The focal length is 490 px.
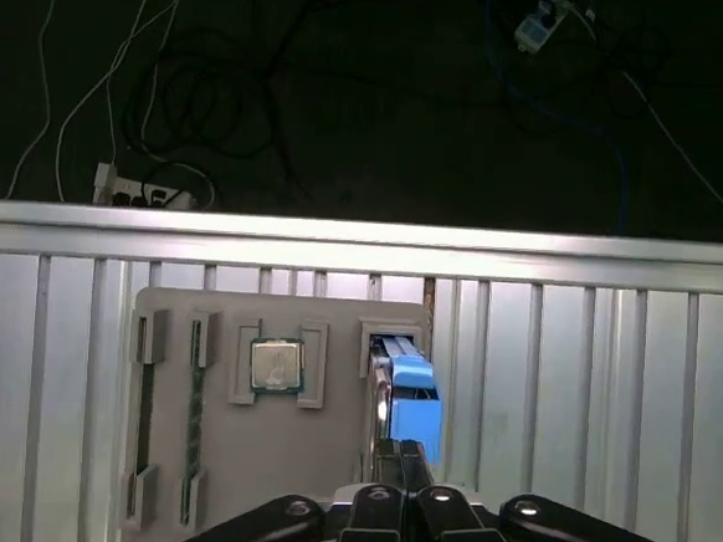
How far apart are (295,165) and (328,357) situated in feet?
3.008

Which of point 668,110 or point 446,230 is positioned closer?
point 446,230

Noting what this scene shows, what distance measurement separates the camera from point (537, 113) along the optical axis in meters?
1.200

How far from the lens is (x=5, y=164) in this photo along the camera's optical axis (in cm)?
120.9

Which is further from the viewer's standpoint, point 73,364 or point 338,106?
point 338,106

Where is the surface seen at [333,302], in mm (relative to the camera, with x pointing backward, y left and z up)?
(-352, 20, -23)

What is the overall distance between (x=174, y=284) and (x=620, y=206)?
3.816 ft

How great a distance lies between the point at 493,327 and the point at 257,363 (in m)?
0.170

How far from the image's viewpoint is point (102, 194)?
115.4cm

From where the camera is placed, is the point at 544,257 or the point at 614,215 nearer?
the point at 544,257

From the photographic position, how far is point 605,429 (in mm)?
357

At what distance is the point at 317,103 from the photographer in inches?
47.17

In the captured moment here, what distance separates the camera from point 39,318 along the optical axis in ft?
1.173

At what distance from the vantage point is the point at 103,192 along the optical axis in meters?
1.156

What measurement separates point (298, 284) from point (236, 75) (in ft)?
3.310

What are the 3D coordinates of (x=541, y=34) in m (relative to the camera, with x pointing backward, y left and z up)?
(-1.191, -0.444, 0.585)

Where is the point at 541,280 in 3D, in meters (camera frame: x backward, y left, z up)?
(-0.360, -0.133, -0.007)

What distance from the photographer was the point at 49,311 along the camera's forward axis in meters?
0.356

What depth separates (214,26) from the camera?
1.205m

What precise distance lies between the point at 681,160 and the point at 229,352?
4.220 feet

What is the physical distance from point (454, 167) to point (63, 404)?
1014mm
